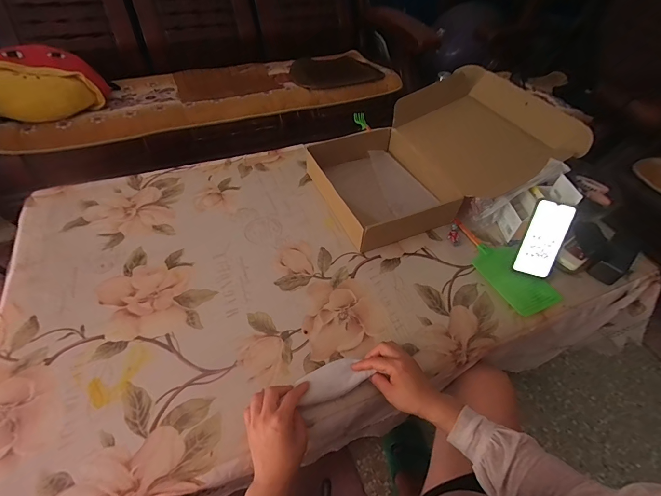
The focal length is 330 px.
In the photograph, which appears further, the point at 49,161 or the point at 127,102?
the point at 127,102

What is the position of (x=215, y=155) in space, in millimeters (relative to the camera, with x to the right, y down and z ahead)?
(-444, -357, 1281)

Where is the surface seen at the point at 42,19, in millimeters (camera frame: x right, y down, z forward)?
(-1143, -908, 1315)

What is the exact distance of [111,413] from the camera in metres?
0.508

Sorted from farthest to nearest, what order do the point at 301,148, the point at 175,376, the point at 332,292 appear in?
the point at 301,148 > the point at 332,292 > the point at 175,376

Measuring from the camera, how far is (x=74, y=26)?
1368 millimetres

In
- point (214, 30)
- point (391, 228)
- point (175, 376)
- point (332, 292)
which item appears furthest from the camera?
point (214, 30)

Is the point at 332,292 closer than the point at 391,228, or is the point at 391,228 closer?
the point at 332,292

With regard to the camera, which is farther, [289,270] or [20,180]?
[20,180]

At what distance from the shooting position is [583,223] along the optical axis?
0.738m

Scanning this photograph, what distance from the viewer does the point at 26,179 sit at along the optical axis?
1140 millimetres

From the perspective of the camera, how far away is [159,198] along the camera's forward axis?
82.4cm

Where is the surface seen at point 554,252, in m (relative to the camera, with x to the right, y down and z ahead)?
(0.458, 0.008, 0.678)

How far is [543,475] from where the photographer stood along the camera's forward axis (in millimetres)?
400

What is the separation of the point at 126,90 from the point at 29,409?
141.4 centimetres

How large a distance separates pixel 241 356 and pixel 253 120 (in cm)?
107.4

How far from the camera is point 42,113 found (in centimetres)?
113.5

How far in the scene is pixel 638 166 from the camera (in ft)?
3.797

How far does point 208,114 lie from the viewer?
1286mm

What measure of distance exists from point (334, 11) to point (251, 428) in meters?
1.891

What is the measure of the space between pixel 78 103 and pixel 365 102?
1.091 m

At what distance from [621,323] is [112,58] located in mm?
2088

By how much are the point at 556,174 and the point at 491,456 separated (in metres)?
0.552
